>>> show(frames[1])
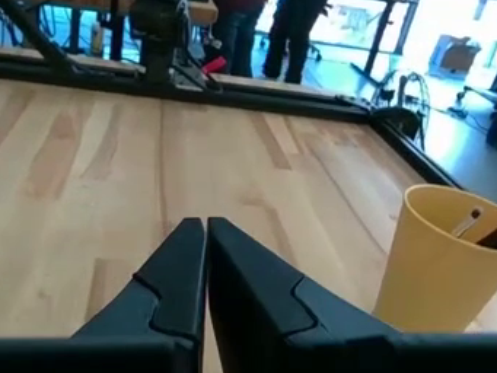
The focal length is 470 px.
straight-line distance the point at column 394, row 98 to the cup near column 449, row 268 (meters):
2.496
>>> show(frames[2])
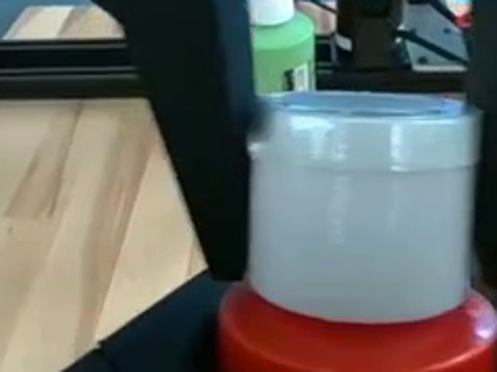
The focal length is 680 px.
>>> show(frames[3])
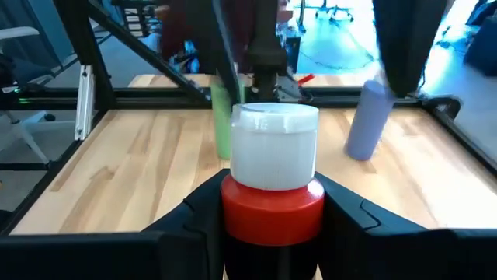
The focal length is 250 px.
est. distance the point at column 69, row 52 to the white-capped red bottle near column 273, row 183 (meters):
3.789
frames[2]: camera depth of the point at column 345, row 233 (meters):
0.066
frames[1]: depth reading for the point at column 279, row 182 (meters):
0.570
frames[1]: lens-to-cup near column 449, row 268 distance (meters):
0.326
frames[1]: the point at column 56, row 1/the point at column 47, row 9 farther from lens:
point at column 47, row 9
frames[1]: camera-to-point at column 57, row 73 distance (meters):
0.700
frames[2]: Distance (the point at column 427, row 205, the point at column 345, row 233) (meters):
0.008
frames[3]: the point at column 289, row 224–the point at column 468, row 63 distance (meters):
3.871
